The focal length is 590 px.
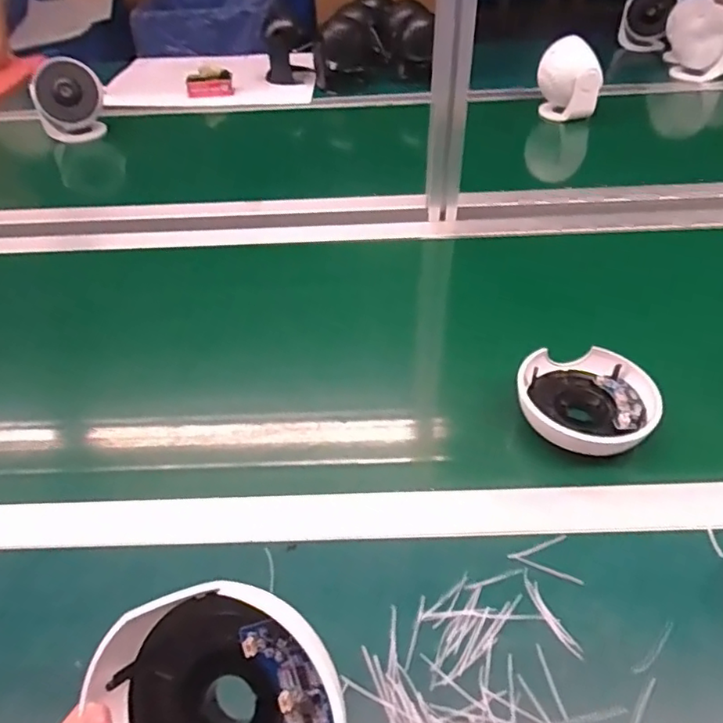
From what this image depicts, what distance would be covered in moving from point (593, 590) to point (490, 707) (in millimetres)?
114

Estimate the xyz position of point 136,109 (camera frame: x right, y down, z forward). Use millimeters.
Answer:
(-484, -544, 1227)

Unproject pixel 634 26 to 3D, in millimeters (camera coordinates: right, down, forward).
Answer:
(667, -818, 1412)

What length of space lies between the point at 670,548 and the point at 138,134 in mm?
1247

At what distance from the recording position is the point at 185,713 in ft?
0.92

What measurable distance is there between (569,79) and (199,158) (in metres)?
0.83

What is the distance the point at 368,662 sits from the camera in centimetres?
39.2

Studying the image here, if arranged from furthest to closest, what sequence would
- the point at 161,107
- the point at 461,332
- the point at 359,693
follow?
the point at 161,107 → the point at 461,332 → the point at 359,693

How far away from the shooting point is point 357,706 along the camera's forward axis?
37.1cm

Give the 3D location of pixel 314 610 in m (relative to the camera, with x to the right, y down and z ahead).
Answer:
(-0.033, 0.172, 0.413)

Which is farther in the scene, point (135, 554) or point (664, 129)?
point (664, 129)

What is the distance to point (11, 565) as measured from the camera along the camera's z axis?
448mm

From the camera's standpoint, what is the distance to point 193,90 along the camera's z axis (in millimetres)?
1281

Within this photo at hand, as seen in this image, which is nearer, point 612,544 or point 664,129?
point 612,544

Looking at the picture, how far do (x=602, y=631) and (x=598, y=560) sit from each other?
51mm

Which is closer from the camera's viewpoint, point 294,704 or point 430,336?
point 294,704

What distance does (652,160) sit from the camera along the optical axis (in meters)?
1.60

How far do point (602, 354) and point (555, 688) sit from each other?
11.77 inches

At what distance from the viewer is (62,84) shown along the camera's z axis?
3.609 ft

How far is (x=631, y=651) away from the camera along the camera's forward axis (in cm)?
39.9

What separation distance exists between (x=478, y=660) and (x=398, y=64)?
1.30 meters

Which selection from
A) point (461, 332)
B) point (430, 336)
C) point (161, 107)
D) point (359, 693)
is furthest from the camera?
point (161, 107)

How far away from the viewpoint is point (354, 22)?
1.22 m
